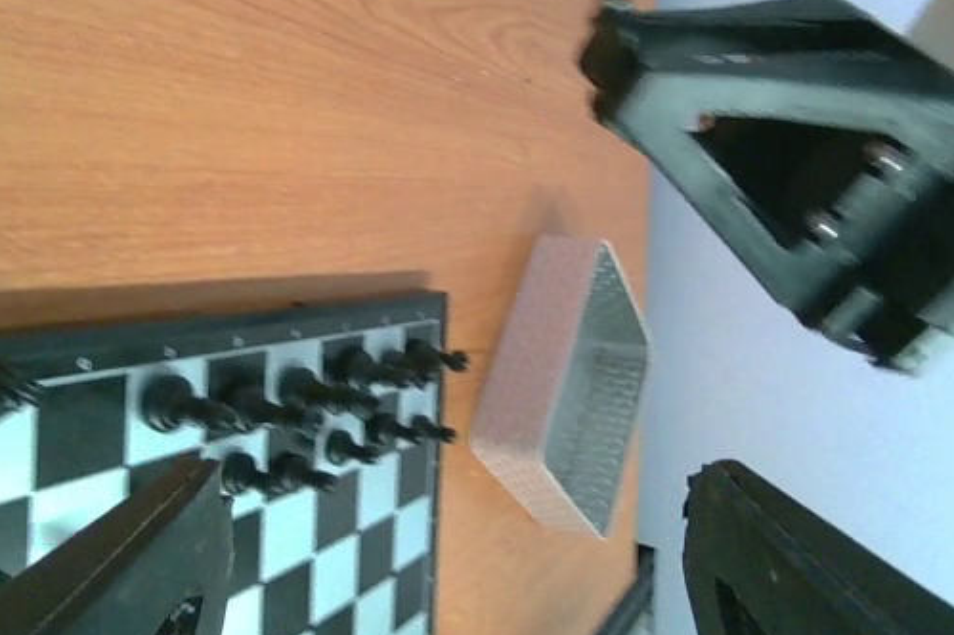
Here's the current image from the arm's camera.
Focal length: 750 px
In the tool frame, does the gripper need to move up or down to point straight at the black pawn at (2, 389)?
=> Down.
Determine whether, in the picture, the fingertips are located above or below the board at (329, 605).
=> Above.
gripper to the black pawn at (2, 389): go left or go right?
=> Left.
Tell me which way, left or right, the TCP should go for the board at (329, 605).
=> Left.
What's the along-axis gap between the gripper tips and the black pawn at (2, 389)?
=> 3.5 inches.
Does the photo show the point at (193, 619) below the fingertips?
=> Yep.
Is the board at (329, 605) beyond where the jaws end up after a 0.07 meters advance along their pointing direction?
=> Yep.
